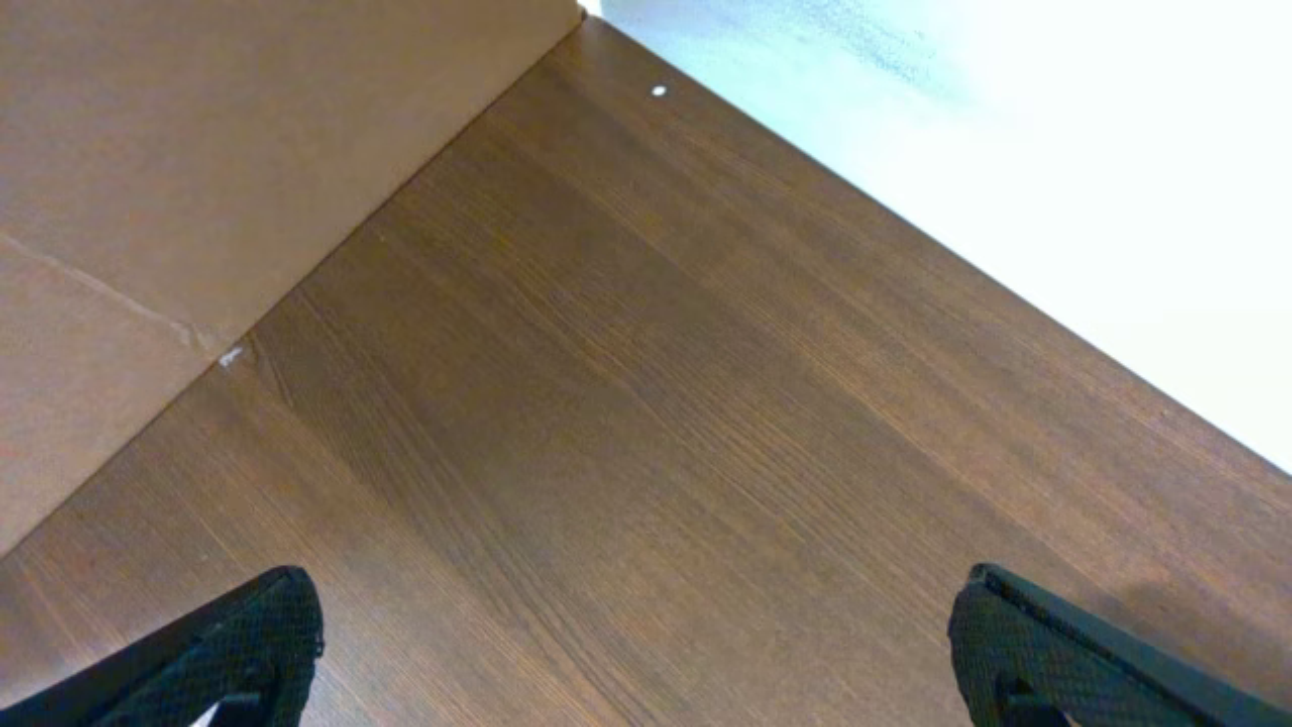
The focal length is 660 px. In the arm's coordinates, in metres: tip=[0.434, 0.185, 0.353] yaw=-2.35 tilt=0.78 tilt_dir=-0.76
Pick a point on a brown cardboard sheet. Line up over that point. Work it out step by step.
Brown cardboard sheet: pixel (217, 124)
Where the gripper would land: (658, 589)
Error right in the image ≈ -0.266 m
Error up in the image ≈ 0.264 m
Image right, in the arm's axes = (cos(yaw), sin(yaw)) = (cos(-2.35), sin(-2.35)) = (-0.703, -0.711)
Image up, in the arm's axes = (-sin(yaw), cos(yaw)) = (0.711, -0.703)
Move = error right × image right + error up × image up = -0.266 × (-0.703, -0.711) + 0.264 × (0.711, -0.703) = (0.375, 0.004) m
Target = tip + move = (0.434, 0.185) + (0.375, 0.004) = (0.809, 0.189) m
Length of the move = √(0.375² + 0.004²) = 0.375 m
Lined up before the move (within 0.02 m)? 0.375 ≥ 0.02, so no
